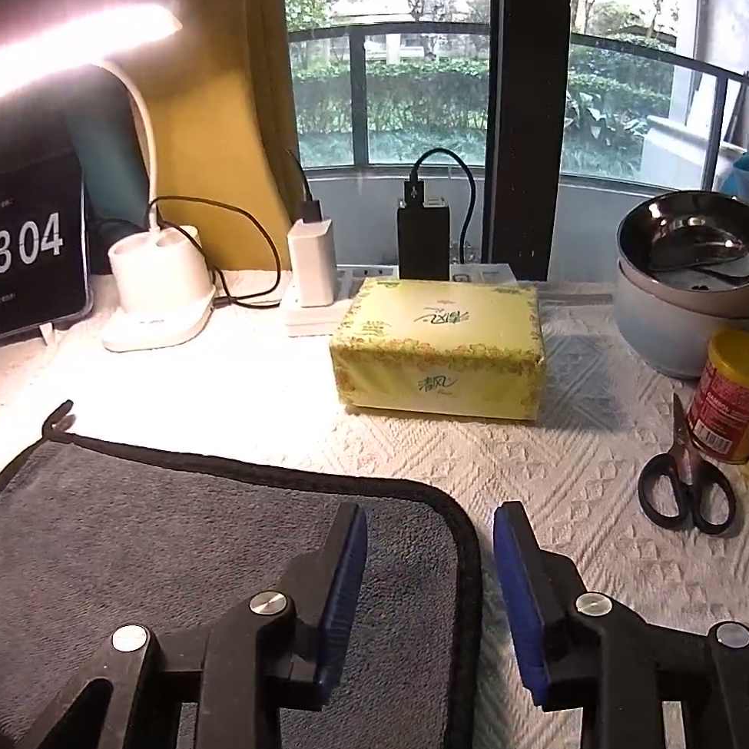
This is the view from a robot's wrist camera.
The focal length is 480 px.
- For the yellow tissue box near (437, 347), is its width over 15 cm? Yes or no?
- no
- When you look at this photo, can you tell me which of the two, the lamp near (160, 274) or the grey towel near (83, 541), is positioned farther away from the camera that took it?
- the lamp
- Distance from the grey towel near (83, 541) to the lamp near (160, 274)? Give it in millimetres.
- 248 mm
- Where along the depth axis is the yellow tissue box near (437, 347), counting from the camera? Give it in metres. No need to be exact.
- 0.26 m
